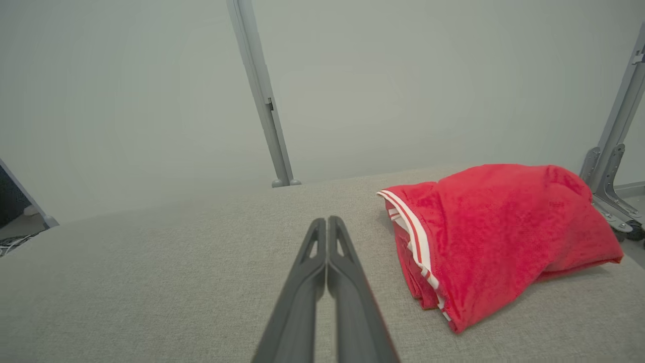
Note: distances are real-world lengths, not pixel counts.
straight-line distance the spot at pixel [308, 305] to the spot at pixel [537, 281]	28.8 cm.
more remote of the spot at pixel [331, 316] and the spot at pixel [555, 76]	The spot at pixel [555, 76].
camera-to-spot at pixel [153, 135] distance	79.4 cm.
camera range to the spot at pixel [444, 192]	29.8 cm.
